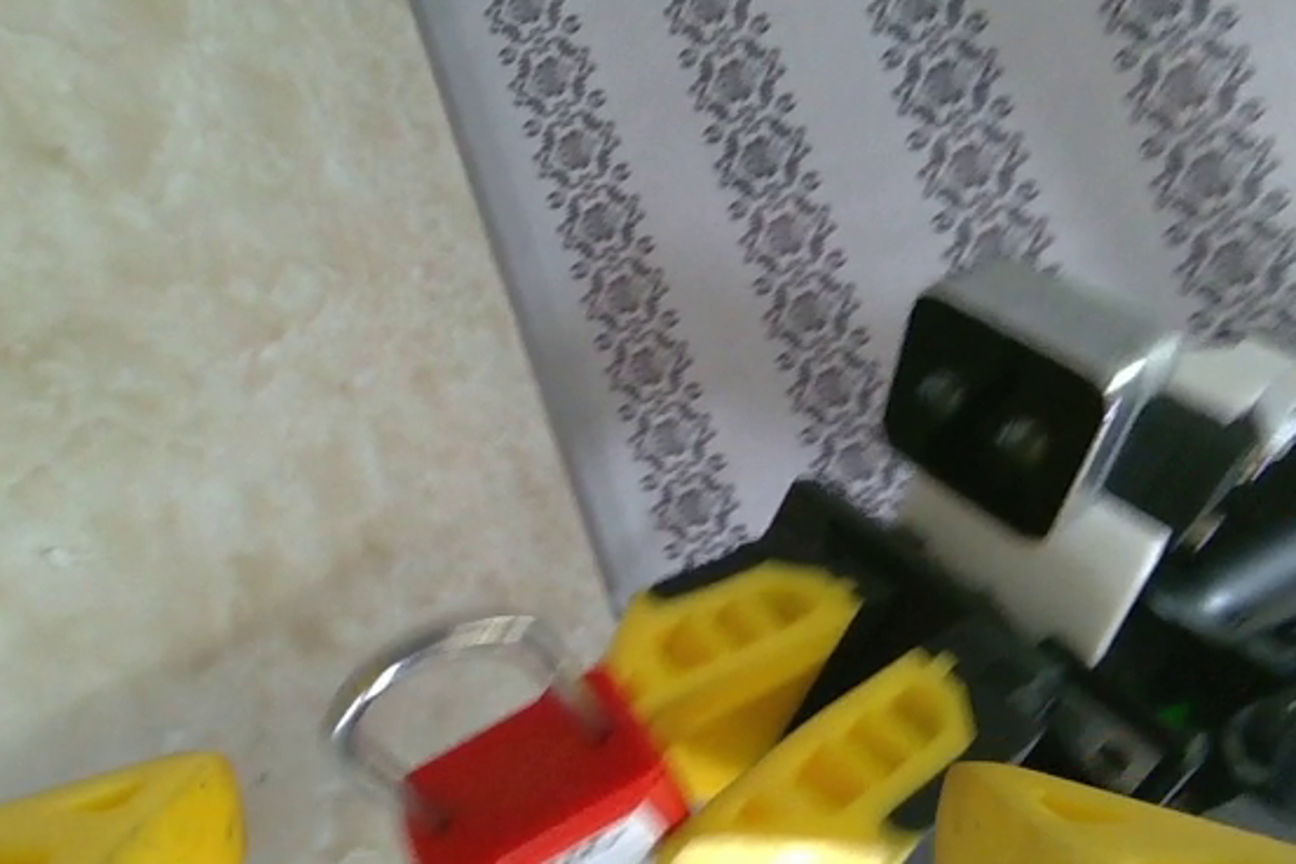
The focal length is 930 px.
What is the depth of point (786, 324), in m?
0.699
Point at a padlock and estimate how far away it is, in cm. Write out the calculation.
Position in the image: (537, 823)
Endpoints: (406, 839), (626, 705)
Size in pixels = sqrt((626 - 406)^2 + (839 - 705)^2) = 258 px
Real size ≈ 3.6 cm
Depth = focal length * real size / size in pixels = 930 * 3.6 / 258 = 13.0 cm
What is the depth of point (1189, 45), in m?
0.586
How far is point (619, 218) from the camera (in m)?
0.723
